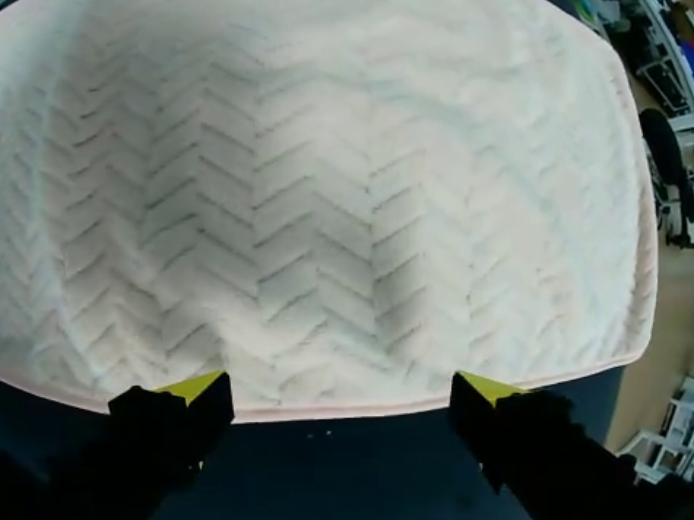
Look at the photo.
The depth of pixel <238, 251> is 12.9 centimeters.
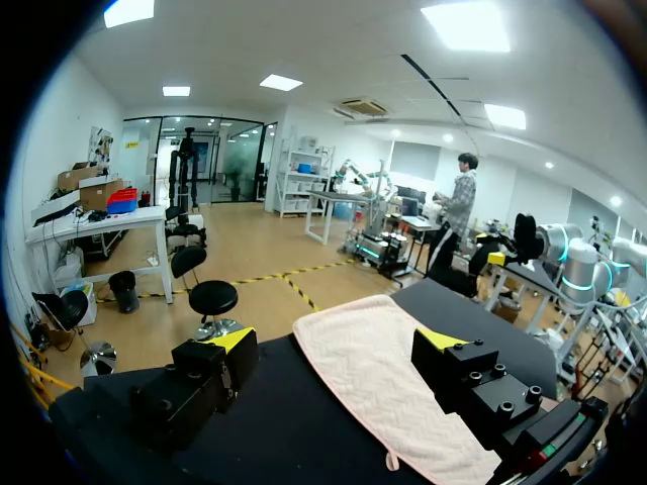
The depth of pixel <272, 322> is 141.0 centimeters.
